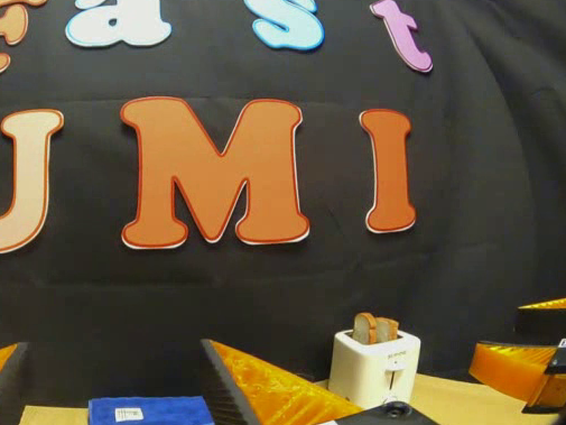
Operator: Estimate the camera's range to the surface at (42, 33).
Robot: Maybe 20.8in.
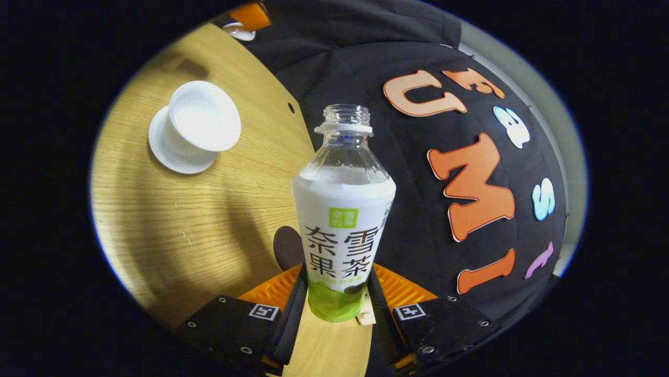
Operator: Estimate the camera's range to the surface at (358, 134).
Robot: Maybe 3.2in.
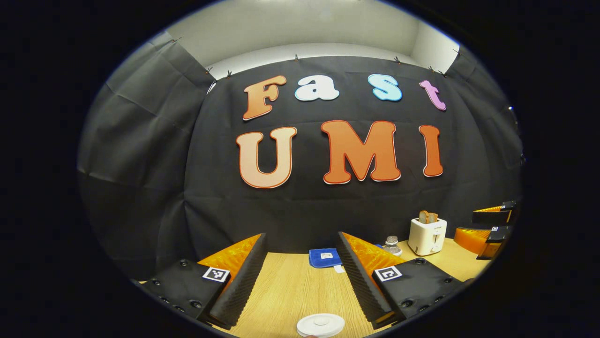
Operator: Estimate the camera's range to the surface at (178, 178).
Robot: Maybe 22.3in.
